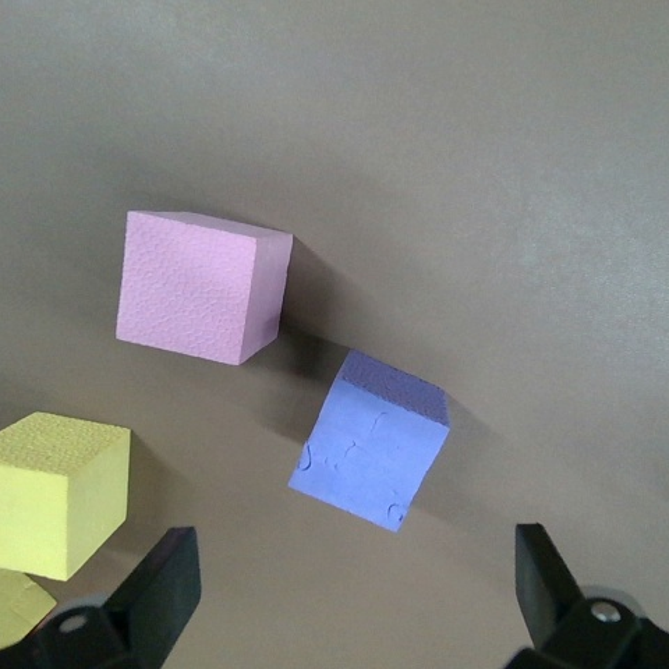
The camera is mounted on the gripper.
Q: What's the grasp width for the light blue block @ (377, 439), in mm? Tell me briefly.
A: The physical width of the light blue block @ (377, 439) comes out to 57mm.
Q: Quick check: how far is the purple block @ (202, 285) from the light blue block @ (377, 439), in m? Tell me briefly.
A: distance from the purple block @ (202, 285) to the light blue block @ (377, 439) is roughly 0.106m
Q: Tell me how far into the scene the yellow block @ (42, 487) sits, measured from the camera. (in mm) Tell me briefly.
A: The z-distance from the camera to the yellow block @ (42, 487) is 271mm.
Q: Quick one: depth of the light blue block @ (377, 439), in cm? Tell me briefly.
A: The light blue block @ (377, 439) is at a depth of 25.5cm.
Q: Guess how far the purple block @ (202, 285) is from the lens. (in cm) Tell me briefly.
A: Measured from the camera, the purple block @ (202, 285) is 23.9cm away.
